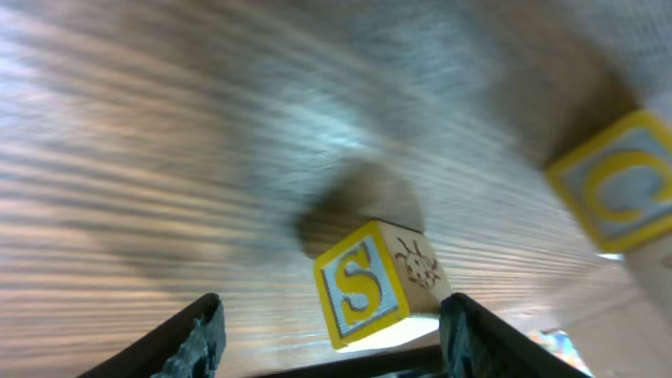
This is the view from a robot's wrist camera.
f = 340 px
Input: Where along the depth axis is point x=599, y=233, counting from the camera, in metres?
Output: 0.091 m
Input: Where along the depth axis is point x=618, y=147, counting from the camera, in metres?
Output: 0.091 m
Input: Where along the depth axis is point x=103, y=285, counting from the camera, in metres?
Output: 0.092 m
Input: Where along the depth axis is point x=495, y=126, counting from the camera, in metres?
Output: 0.078 m
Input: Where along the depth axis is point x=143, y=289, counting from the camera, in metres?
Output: 0.099 m
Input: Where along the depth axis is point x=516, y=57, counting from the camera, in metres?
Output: 0.063 m
